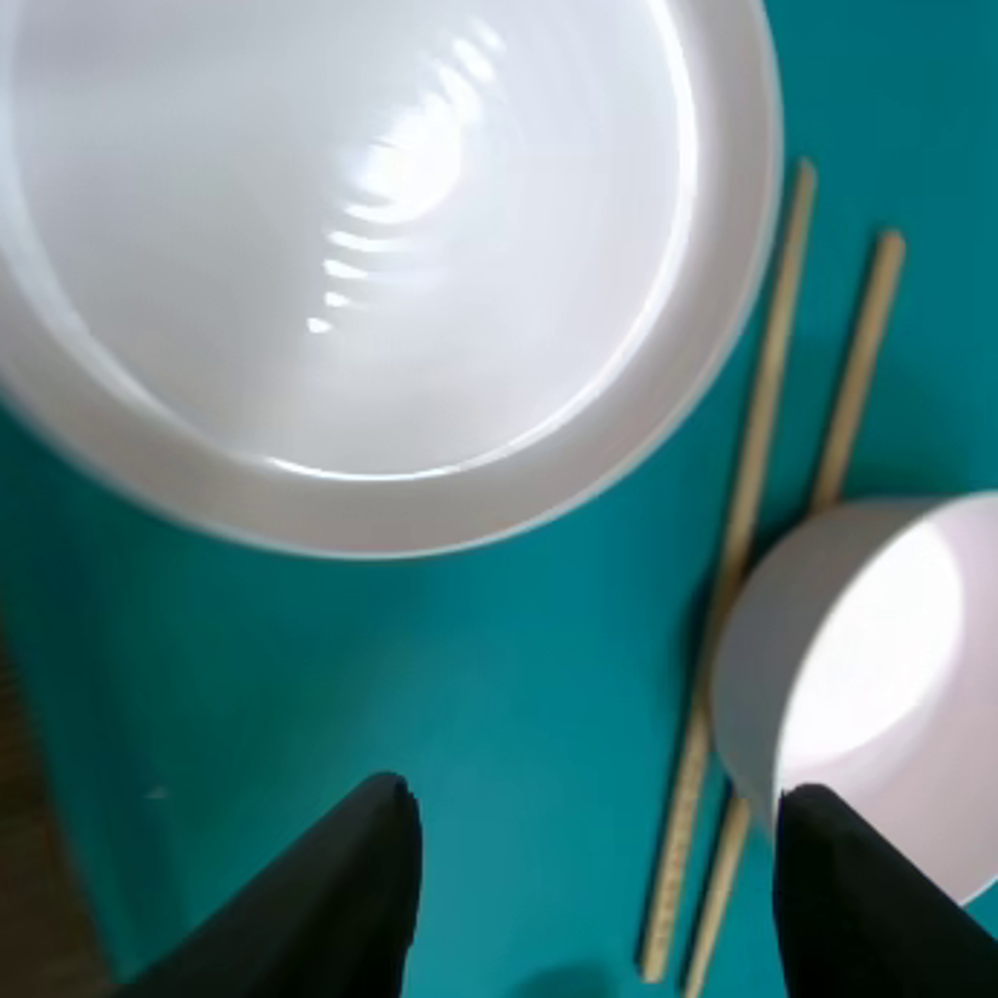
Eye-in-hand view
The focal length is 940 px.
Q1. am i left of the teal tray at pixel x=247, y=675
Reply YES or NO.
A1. NO

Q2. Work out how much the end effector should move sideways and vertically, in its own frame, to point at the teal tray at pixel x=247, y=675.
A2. left 8.7 cm; down 7.1 cm

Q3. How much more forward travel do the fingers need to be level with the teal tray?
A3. ~11.6 cm

